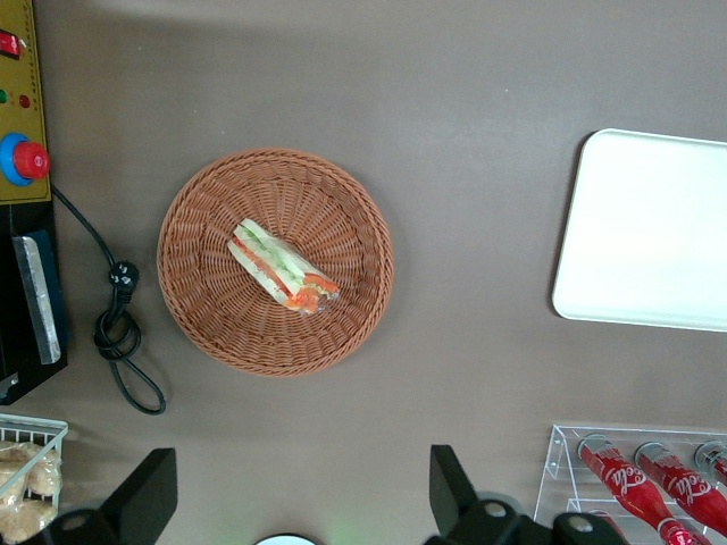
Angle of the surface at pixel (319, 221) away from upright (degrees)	85
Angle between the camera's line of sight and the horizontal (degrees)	80
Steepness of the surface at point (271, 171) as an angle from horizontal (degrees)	51
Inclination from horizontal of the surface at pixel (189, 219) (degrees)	52
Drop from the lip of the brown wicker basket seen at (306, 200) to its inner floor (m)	0.045
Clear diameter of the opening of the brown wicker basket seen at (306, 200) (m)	0.273
